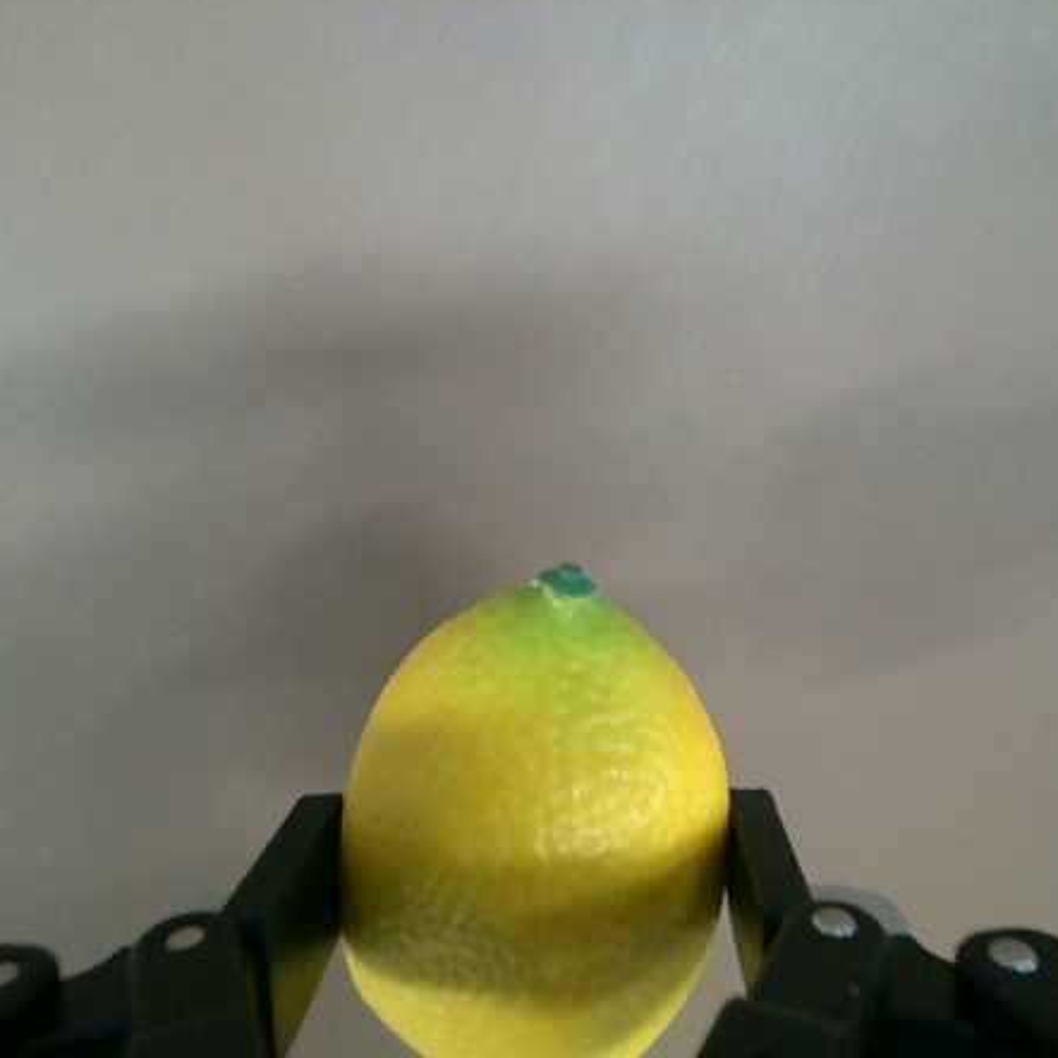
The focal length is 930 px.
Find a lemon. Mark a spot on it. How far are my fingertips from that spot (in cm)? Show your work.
Where the fingertips would meet: at (536, 824), depth ~ 16.4 cm
Lemon: at (534, 819), depth ~ 12.5 cm
Ahead = object depth - fingertip depth = 12.5 - 16.4 = -3.9 cm
Right of the fingertips ~ 0.2 cm
Down from the fingertips ~ -1.5 cm
Total distance = sqrt(ahead**2 + right**2 + down**2) = sqrt((-3.9)**2 + 0.2**2 + (-1.5)**2) = 4.2 cm
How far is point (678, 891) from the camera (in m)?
0.13
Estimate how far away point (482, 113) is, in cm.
22.9
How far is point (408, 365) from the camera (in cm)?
24.5
